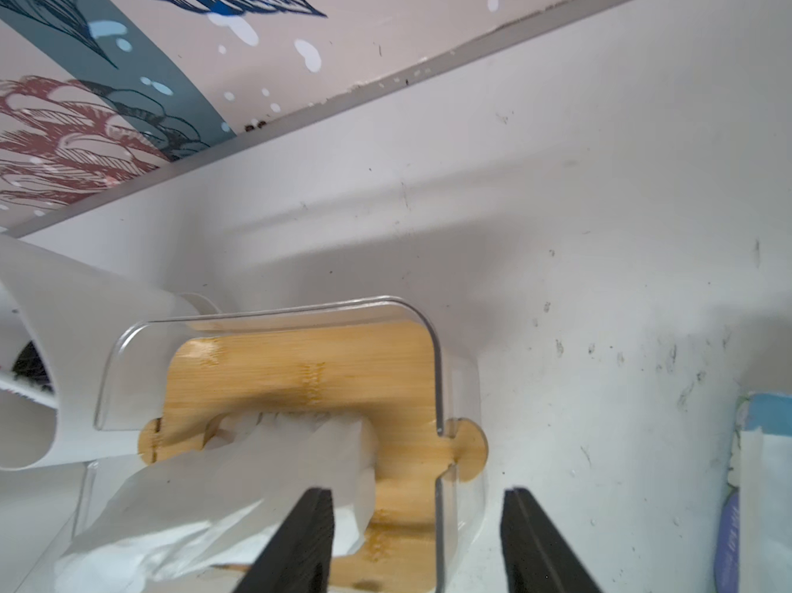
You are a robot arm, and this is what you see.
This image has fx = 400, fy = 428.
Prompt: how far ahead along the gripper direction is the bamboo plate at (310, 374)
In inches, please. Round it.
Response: 4 in.

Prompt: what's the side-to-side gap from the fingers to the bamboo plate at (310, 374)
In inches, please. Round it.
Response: Left: 2 in.

